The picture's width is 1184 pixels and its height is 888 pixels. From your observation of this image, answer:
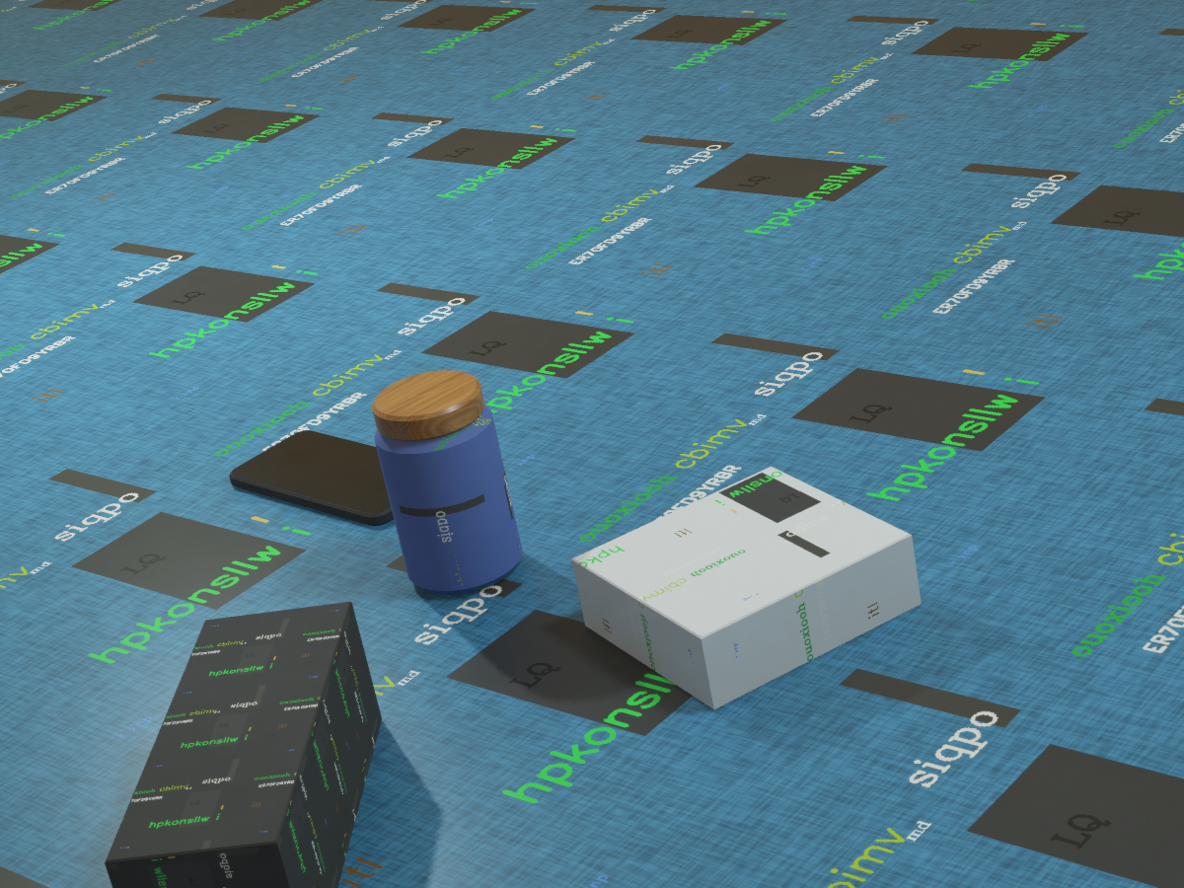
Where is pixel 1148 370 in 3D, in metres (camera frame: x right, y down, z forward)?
(0.327, -0.043, 1.379)

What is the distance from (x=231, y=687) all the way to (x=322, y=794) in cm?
7.8

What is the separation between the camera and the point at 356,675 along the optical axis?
44.92 inches

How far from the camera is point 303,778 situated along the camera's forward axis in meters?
1.024

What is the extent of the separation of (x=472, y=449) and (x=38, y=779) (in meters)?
0.280

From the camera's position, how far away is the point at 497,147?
6.504 ft

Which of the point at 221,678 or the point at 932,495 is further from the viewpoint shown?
the point at 932,495

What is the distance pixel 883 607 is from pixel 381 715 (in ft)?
0.847

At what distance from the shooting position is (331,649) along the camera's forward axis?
111.0cm

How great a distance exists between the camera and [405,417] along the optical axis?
1238mm

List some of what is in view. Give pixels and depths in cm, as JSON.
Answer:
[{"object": "box", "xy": [746, 584], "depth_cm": 115.3}, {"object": "phone", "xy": [321, 477], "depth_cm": 143.4}]

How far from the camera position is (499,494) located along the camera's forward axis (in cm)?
127.2

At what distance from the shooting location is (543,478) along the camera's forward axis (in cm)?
139.6

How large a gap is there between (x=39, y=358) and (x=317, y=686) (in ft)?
2.382

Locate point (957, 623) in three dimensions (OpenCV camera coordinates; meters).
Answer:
(0.181, 0.089, 1.164)

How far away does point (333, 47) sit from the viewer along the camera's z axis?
93.38 inches

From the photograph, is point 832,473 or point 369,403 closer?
point 832,473

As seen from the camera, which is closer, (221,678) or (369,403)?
(221,678)
